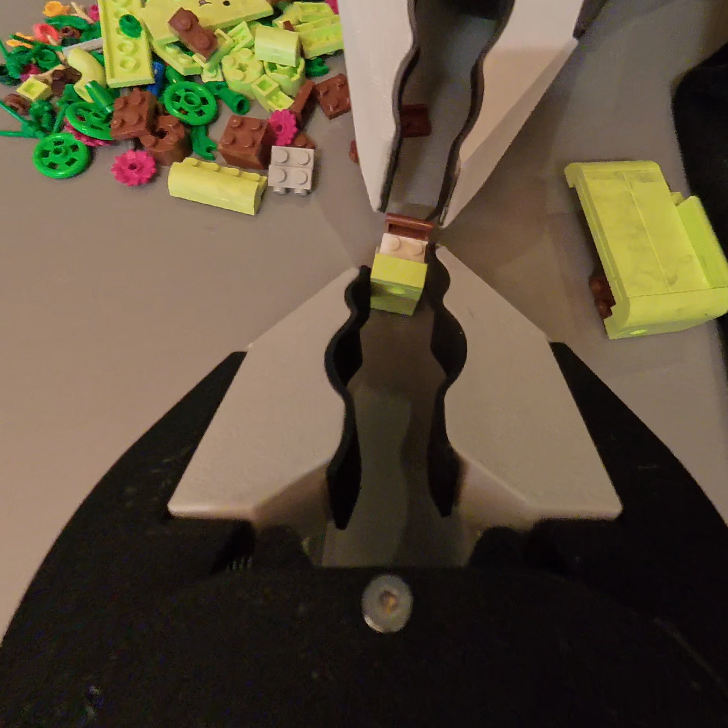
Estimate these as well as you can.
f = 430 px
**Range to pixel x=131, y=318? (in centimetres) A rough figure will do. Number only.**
16

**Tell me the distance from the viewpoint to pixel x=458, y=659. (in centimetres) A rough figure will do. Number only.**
5

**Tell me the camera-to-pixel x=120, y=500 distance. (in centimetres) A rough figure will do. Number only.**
7

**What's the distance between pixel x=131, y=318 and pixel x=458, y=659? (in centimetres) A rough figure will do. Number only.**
15

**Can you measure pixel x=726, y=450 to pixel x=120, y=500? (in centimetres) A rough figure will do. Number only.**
19

